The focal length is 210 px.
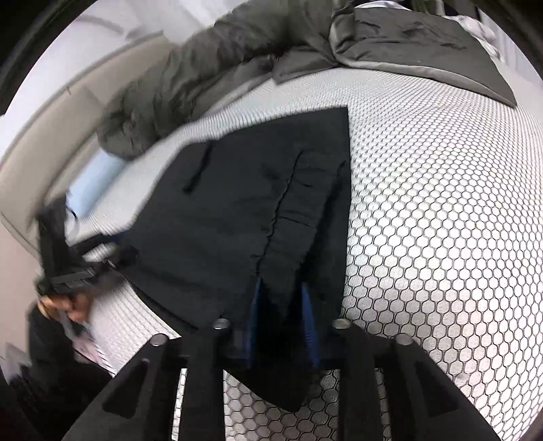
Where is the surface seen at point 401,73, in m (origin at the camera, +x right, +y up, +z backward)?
(0.294, 0.376, -0.326)

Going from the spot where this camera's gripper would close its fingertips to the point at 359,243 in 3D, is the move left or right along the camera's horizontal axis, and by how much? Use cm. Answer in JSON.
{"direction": "right", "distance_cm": 5.7}

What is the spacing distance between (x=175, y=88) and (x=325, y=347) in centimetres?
77.6

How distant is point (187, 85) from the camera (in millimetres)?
525

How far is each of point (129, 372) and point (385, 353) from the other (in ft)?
0.285

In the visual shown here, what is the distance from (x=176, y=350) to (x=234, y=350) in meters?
0.022

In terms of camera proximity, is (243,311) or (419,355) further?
(243,311)

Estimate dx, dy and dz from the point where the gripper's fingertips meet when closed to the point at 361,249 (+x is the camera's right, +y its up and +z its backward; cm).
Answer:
(5.7, 2.2, -1.1)

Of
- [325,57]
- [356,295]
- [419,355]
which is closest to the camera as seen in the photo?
[419,355]

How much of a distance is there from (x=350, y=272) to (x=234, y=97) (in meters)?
0.673

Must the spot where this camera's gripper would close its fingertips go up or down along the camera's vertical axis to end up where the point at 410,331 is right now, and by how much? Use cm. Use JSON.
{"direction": "down", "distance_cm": 2.4}

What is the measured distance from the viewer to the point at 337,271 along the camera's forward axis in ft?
0.443

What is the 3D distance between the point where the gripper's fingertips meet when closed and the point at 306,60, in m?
0.702

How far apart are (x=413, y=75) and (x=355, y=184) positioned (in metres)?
0.420

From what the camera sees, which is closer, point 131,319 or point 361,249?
point 361,249

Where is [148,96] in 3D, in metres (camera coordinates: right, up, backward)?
(-0.472, 0.480, -0.520)

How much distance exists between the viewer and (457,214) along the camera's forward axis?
121 mm

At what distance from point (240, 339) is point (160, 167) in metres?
0.540

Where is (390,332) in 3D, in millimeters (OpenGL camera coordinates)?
(66, -62, -101)

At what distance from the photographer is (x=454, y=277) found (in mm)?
100

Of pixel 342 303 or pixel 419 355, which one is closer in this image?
pixel 419 355

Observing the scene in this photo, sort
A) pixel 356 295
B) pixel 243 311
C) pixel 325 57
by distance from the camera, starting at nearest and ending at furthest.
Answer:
pixel 243 311
pixel 356 295
pixel 325 57

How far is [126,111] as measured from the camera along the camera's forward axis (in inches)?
25.49

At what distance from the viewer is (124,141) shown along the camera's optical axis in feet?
2.165

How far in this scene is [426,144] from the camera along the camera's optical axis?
0.173 meters

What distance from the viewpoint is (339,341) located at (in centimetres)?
6.7

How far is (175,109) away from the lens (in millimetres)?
568
